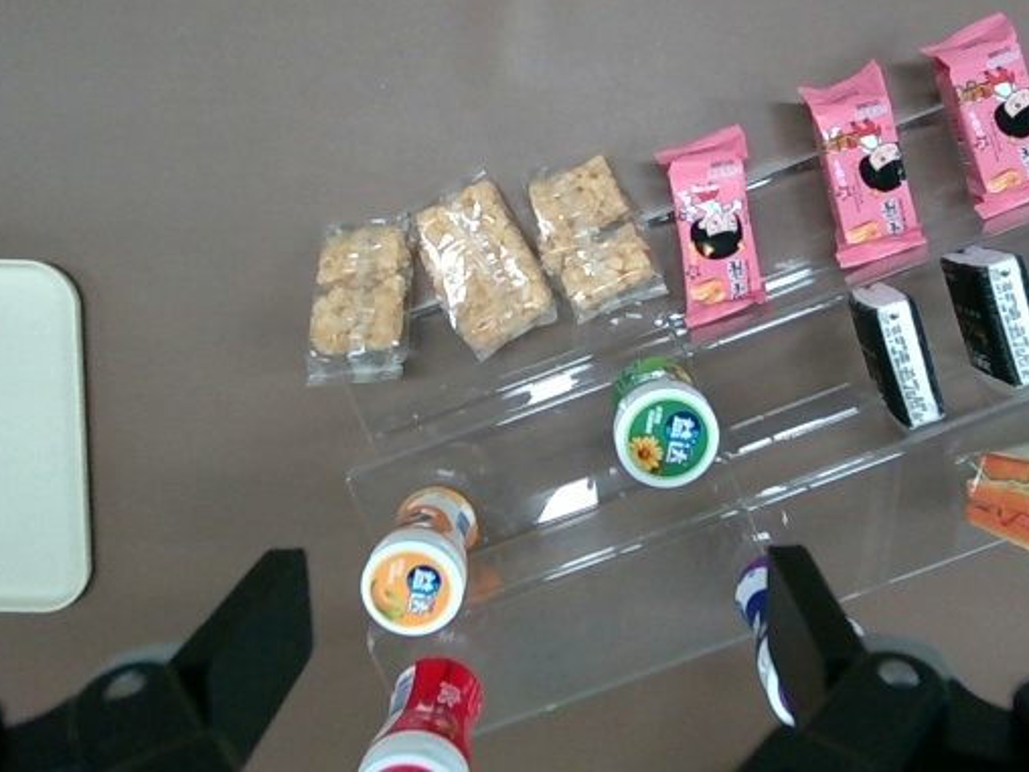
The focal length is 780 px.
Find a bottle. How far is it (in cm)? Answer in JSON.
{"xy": [416, 570], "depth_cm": 41.8}
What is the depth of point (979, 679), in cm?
60.8
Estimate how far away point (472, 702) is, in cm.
42.9
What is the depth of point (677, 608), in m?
0.597
